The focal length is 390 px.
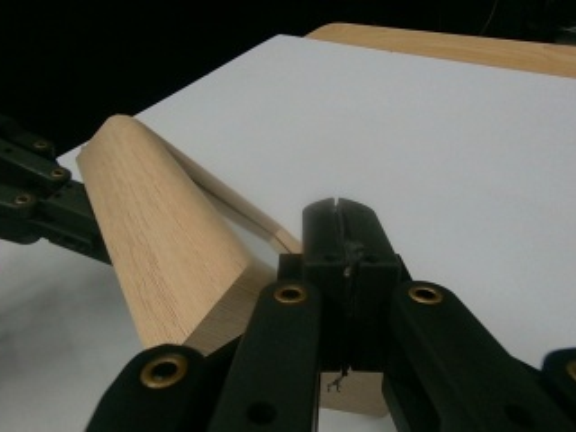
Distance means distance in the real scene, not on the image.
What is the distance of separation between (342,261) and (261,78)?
422 millimetres

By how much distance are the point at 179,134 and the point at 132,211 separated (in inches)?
12.45

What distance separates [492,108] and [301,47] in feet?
0.909

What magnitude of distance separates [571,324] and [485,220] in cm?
7.2

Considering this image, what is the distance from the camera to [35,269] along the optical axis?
0.306 m

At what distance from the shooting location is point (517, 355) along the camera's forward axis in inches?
6.62

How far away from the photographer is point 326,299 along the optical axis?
7.9 centimetres

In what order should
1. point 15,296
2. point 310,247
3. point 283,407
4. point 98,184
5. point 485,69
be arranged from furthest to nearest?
point 485,69
point 15,296
point 98,184
point 310,247
point 283,407

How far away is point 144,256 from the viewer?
100mm

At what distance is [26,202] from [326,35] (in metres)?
0.509

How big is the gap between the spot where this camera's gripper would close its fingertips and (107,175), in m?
0.081

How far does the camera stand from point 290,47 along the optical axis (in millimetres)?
509

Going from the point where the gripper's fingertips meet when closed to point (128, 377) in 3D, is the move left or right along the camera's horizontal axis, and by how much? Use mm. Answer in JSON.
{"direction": "left", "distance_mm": 33}

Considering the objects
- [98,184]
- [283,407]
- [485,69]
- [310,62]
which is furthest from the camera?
[310,62]

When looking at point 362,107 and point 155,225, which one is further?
point 362,107

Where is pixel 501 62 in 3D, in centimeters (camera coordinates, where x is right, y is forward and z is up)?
(21.4, 38.4, 15.4)

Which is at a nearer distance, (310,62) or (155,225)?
(155,225)

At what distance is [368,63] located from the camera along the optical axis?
0.417 meters

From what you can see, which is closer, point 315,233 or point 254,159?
point 315,233

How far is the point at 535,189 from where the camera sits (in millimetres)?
231

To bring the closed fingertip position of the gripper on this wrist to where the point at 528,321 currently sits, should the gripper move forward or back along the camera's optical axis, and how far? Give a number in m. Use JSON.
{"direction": "forward", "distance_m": 0.065}

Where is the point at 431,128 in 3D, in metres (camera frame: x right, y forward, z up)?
(0.112, 0.303, 0.068)

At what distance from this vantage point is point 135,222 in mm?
110

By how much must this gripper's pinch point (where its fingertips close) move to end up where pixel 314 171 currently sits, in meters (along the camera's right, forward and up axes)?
(0.009, 0.190, 0.041)

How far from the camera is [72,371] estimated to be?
0.227 metres

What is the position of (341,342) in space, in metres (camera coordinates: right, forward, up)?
(0.011, 0.080, -0.026)

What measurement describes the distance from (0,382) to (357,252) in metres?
0.257
